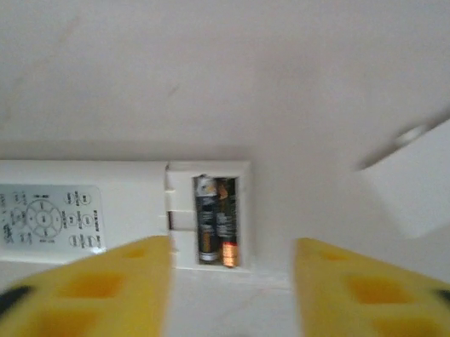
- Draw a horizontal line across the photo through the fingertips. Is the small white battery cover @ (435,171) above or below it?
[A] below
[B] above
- [B] above
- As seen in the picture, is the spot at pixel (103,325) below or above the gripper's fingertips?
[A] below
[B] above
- [A] below
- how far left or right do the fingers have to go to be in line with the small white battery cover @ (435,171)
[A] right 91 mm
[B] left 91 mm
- [A] right 91 mm
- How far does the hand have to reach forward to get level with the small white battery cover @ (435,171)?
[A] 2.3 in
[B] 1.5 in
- [A] 2.3 in
